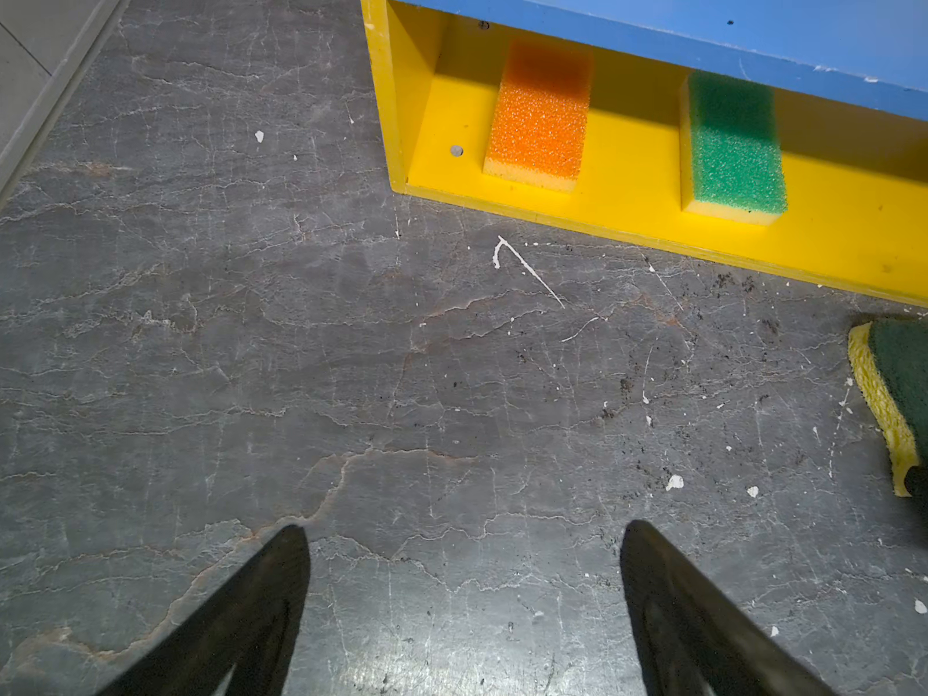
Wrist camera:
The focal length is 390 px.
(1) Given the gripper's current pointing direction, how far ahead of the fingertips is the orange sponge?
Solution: about 26.1 centimeters
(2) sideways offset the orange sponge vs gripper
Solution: right by 5.9 centimeters
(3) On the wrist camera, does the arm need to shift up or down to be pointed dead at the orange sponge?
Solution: up
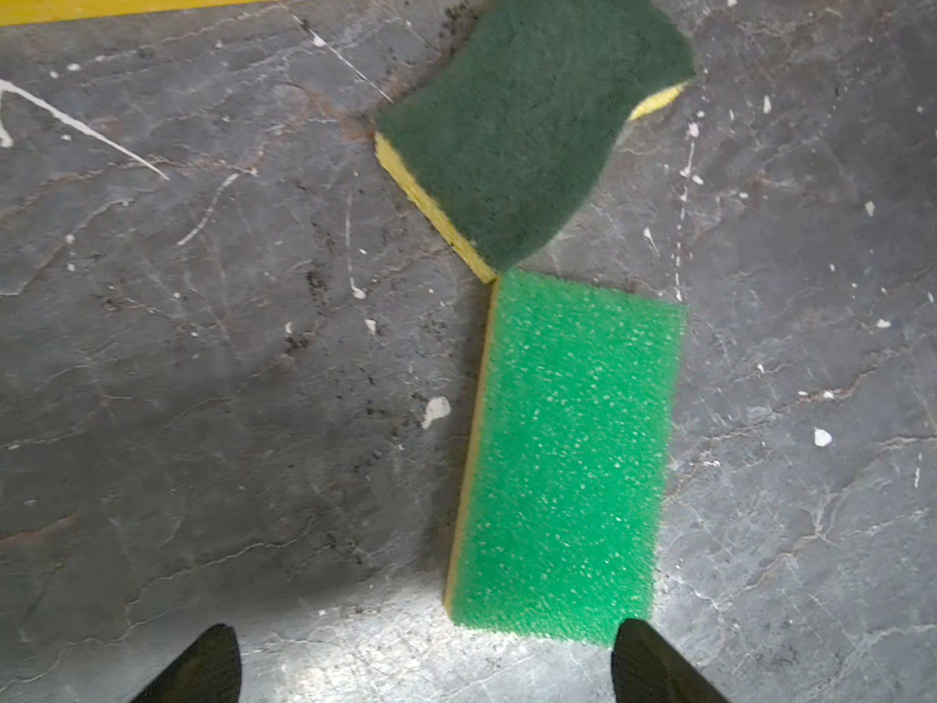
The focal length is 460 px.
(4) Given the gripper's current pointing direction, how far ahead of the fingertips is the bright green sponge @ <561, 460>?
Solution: about 7.0 centimeters
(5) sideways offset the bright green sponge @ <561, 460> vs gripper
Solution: right by 4.7 centimeters
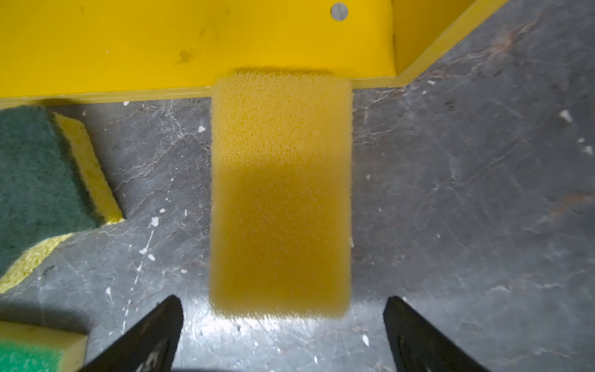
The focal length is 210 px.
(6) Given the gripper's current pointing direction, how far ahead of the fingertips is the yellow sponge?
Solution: about 2.8 centimeters
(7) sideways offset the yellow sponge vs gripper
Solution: left by 0.1 centimeters
